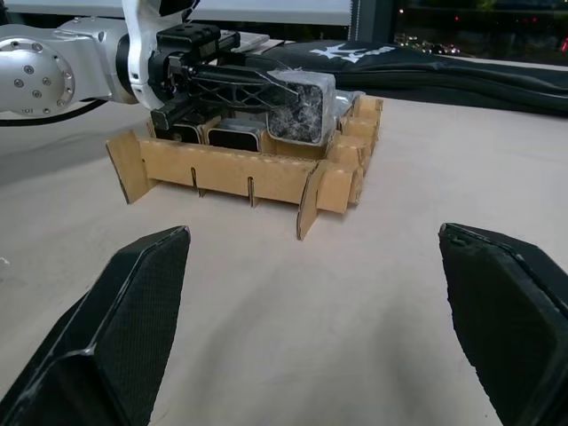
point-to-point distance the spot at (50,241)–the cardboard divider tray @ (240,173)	134 millimeters
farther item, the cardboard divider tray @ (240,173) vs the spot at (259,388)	the cardboard divider tray @ (240,173)
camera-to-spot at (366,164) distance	289 millimeters
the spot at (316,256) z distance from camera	209 millimeters
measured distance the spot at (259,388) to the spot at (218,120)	191 millimeters
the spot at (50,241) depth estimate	229 millimeters
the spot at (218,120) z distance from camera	266 millimeters
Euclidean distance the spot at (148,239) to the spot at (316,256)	137 millimeters
